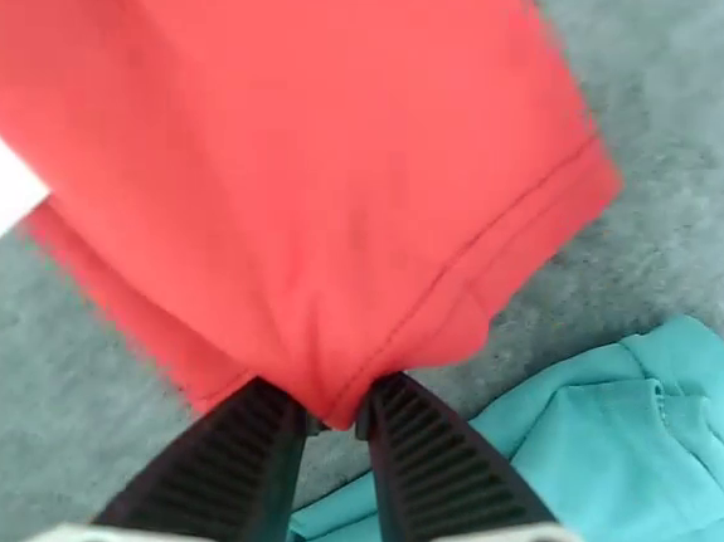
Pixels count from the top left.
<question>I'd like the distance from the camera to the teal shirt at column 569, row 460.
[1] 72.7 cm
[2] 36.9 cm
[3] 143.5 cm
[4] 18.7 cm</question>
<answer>[4] 18.7 cm</answer>
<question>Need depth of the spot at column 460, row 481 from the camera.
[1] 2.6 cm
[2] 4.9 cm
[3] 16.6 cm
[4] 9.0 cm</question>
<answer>[4] 9.0 cm</answer>
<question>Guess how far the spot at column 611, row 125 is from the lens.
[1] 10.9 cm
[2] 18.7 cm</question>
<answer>[2] 18.7 cm</answer>
